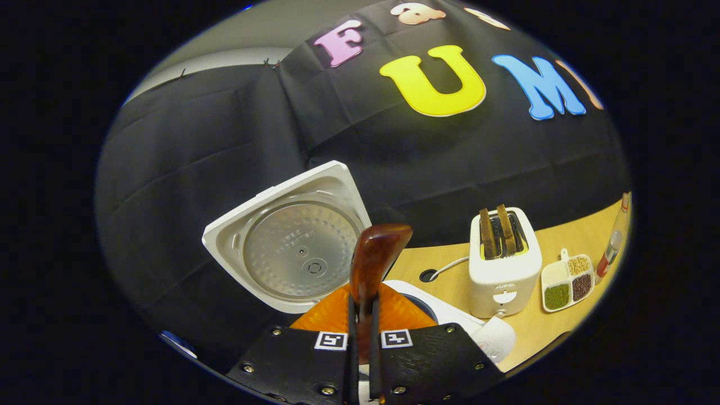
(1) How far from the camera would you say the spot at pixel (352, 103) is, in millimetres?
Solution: 657 millimetres
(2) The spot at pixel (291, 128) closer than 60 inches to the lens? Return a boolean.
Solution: True
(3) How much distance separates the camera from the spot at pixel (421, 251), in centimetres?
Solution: 60.1 centimetres
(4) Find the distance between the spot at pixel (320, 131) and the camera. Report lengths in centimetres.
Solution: 78.4 centimetres
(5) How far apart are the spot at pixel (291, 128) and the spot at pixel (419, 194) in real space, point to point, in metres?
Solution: 0.695 metres
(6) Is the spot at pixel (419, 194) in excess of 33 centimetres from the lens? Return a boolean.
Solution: True
